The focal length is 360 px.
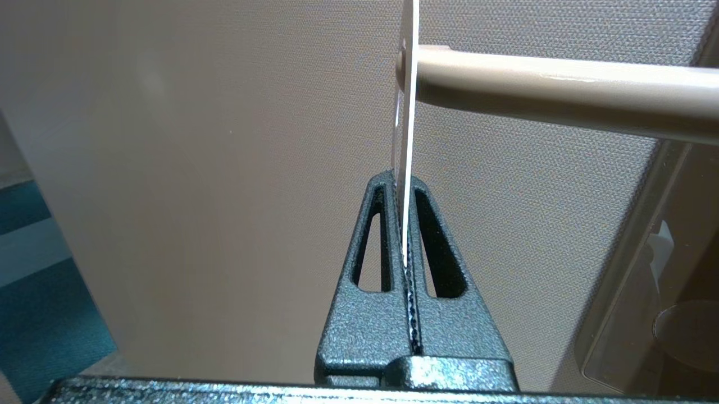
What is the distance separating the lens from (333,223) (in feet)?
0.905

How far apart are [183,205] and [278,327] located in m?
0.173

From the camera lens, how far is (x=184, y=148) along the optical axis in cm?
35.4

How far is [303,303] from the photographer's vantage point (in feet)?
1.133

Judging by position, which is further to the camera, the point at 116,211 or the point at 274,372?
the point at 116,211

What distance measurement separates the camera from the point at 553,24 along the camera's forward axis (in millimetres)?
150

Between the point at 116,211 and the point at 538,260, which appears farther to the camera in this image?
the point at 116,211

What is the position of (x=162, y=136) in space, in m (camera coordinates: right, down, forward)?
(-0.203, -0.069, 0.369)

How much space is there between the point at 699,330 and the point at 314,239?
23.3 centimetres

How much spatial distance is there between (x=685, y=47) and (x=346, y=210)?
0.195 m

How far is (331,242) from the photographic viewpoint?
28.7 centimetres

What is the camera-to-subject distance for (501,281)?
8.45 inches

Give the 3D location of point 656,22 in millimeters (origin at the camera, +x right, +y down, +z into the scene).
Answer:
(109, -67, 132)

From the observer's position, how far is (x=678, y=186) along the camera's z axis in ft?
0.439

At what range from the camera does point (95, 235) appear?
2.127 feet

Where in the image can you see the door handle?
(561,92)

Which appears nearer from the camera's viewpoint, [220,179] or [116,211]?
[220,179]

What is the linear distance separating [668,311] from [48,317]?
184.1 centimetres
